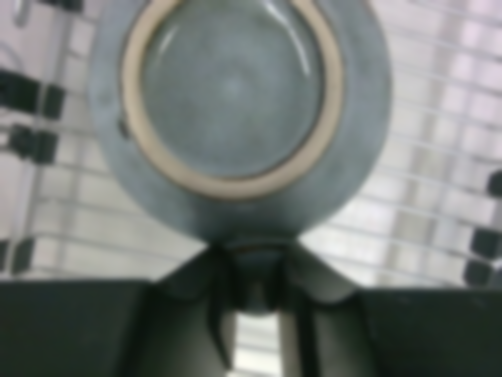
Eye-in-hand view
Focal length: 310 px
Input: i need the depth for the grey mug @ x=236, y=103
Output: Looks like 7.0cm.
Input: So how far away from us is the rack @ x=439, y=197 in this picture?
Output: It's about 26.2cm away.
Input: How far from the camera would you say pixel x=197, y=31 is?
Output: Approximately 6.6cm.
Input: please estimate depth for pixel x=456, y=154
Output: Depth: 25.8cm.
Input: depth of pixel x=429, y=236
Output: It's roughly 26.4cm from the lens.
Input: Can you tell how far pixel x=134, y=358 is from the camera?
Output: 4.0cm.
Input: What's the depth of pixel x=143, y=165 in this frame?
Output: 7.4cm or so.
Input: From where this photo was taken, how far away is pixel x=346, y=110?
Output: Approximately 7.2cm.
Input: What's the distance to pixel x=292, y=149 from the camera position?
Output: Maybe 7.2cm.
